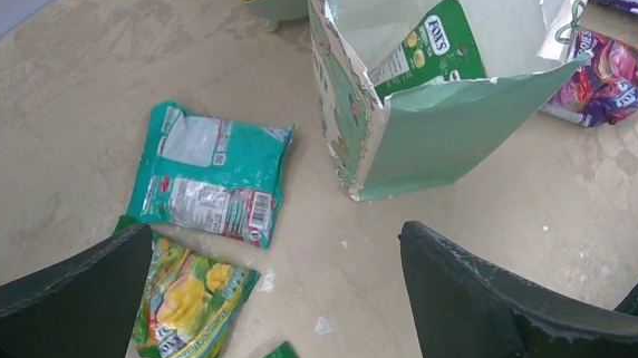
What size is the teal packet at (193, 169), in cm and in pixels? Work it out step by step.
Physical size ≈ 15.1 cm
Opposite edges: (140, 158), (281, 188)
Size in the image = √((281 - 140)² + (188 - 158)²) = 144 px
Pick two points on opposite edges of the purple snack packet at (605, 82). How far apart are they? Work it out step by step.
Physical size ≈ 9.9 cm
Opposite edges: (586, 127), (622, 43)
Size in the image = √((622 - 586)² + (127 - 43)²) = 91 px
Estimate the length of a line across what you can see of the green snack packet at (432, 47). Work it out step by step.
Physical size ≈ 9.6 cm
Opposite edges: (377, 66), (471, 34)
Size in the image = √((471 - 377)² + (66 - 34)²) = 99 px
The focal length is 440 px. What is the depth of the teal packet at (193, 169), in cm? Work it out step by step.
Distance = focal length · physical size / size in the image = 440 · 15.1 / 144 = 46.1 cm
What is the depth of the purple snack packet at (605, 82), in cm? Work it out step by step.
Distance = focal length · physical size / size in the image = 440 · 9.9 / 91 = 47.9 cm
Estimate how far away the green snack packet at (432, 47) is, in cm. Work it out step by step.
Distance = focal length · physical size / size in the image = 440 · 9.6 / 99 = 42.7 cm
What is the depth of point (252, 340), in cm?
43.1
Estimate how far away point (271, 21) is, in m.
0.517
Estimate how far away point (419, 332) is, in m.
0.128
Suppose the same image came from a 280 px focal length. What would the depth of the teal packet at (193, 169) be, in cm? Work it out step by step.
Distance = focal length · physical size / size in the image = 280 · 15.1 / 144 = 29.4 cm
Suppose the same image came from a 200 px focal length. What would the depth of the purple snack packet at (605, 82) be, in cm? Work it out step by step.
Distance = focal length · physical size / size in the image = 200 · 9.9 / 91 = 21.8 cm
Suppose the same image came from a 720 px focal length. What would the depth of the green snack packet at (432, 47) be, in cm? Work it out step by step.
Distance = focal length · physical size / size in the image = 720 · 9.6 / 99 = 69.8 cm
